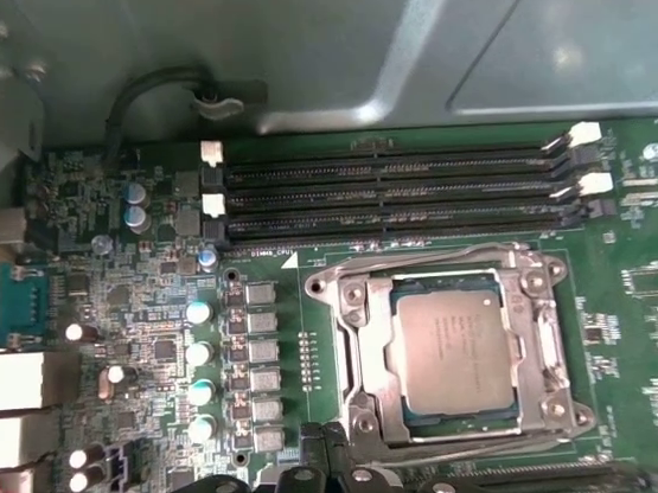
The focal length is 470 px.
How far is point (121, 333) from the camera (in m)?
0.17
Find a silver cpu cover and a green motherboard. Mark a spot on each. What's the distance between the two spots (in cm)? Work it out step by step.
Silver cpu cover: pixel (461, 351), depth ≈ 16.8 cm
Green motherboard: pixel (132, 289), depth ≈ 17.9 cm
Gap across the image ≈ 12.4 cm
Depth gap = 17.9 - 16.8 = 1.1 cm
Total distance = √(gap across the image² + depth gap²) = √(12.4² + 1.1²) = 12.4 cm
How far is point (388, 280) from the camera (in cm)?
17.4
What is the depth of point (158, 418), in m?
0.17
